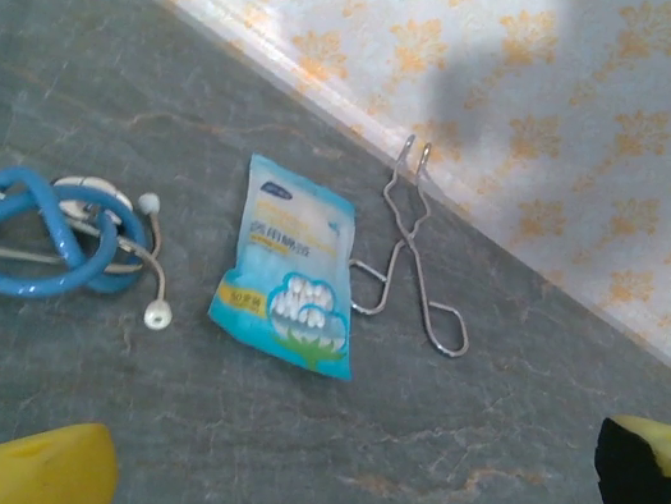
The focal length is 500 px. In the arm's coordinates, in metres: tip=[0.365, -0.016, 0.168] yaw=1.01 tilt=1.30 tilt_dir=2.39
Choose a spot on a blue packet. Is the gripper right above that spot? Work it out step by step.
Blue packet: at (290, 264)
Spot straight below the gripper: below the picture
Gap right in the picture ≈ 0.041 m
Gap up in the picture ≈ 0.181 m
Picture right, in the arm's axes = (cos(yaw), sin(yaw)) = (cos(1.01), sin(1.01)) = (0.532, 0.847)
Picture up, in the arm's axes = (-sin(yaw), cos(yaw)) = (-0.847, 0.532)
Move = gap right * picture right + gap up * picture up = 0.041 * (0.532, 0.847) + 0.181 * (-0.847, 0.532) = (-0.131, 0.131) m
Goal = tip + move = (0.365, -0.016) + (-0.131, 0.131) = (0.234, 0.115) m
Length of the move = sqrt((-0.131)^2 + 0.131^2) = 0.185 m
Lined up (within 0.02 m)? 0.185 >= 0.02, so no
